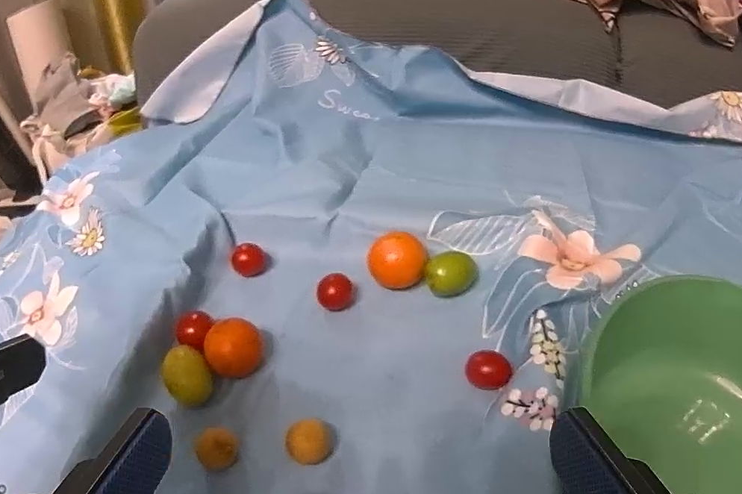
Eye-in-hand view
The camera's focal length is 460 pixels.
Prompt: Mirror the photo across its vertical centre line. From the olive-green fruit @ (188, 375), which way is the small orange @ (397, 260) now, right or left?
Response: left

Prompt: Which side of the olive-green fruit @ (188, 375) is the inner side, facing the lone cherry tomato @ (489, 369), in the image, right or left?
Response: right

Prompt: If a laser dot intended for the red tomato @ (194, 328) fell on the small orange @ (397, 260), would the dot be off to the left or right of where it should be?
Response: right

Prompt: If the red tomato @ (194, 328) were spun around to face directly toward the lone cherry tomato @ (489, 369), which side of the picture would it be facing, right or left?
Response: right

